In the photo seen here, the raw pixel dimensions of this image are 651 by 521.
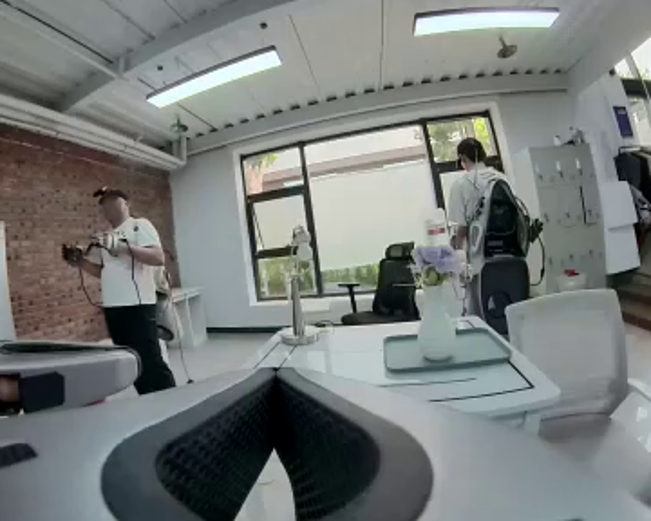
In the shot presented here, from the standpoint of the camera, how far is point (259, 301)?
3770 mm

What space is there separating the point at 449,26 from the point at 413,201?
2.18 m

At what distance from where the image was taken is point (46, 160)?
5.543 feet

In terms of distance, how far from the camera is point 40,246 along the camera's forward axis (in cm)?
167.7

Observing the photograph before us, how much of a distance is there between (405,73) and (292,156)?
1804mm

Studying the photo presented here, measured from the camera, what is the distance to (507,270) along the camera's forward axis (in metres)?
1.61

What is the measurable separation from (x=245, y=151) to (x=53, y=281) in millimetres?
2851

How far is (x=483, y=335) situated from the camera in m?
0.82

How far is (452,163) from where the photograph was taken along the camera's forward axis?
131.30 inches

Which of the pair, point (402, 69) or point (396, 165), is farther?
point (396, 165)

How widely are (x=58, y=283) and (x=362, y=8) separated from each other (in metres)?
3.55

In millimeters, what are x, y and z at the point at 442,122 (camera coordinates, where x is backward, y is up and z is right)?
(-3310, 1800, 1595)

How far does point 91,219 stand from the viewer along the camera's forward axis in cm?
223.9

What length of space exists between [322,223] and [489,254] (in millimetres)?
2313

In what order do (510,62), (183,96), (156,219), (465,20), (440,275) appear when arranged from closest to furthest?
1. (440,275)
2. (465,20)
3. (183,96)
4. (510,62)
5. (156,219)

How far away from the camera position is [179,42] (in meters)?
1.42

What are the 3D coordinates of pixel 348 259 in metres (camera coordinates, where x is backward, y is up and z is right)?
(-3.647, 0.011, 0.301)

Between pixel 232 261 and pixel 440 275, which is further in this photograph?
pixel 232 261

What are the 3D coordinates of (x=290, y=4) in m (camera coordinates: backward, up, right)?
(-1.311, 1.615, -0.169)

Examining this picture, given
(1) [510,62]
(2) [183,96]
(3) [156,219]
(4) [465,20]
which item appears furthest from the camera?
(3) [156,219]

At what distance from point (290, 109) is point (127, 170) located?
7.329 ft

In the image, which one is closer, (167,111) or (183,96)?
(183,96)

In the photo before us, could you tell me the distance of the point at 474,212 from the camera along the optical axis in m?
1.64
